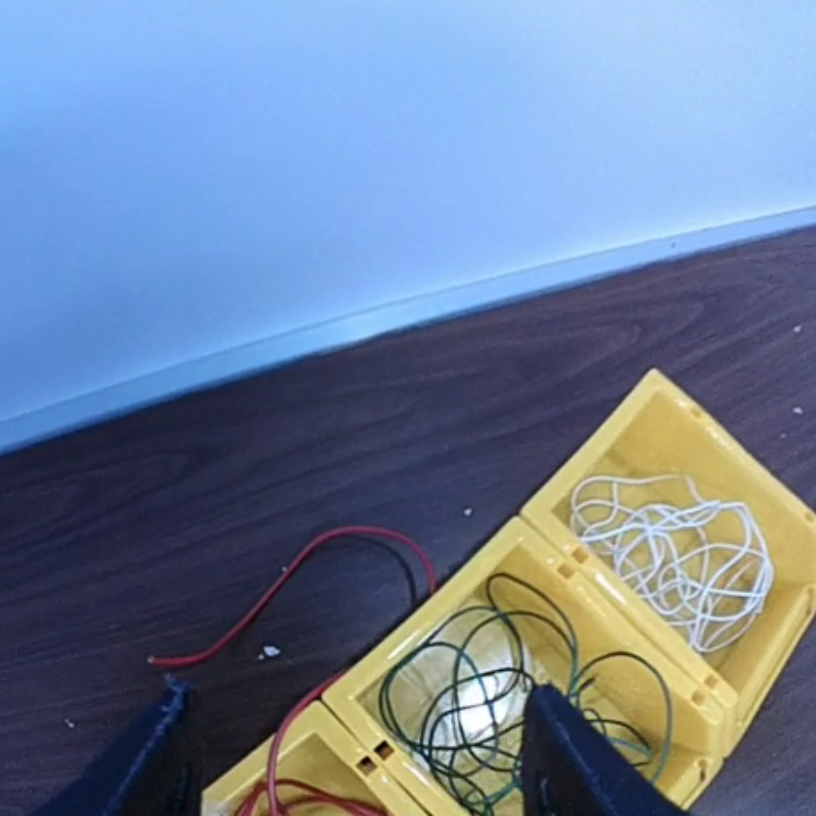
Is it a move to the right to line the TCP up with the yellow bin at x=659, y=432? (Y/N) Y
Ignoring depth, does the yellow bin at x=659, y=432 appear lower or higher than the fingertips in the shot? higher
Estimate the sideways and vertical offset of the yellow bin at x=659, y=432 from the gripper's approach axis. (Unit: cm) 17 centimetres right, 5 centimetres down
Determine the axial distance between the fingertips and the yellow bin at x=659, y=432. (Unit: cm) 21 centimetres
